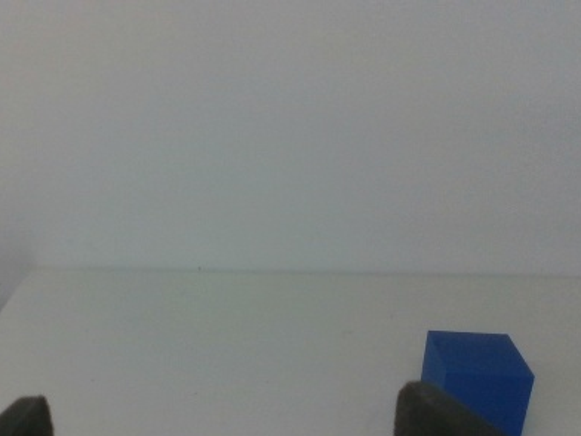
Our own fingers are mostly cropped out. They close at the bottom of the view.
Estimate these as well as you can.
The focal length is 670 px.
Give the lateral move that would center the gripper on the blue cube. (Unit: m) right 0.152 meters
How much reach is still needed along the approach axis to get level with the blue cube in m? 0.246 meters
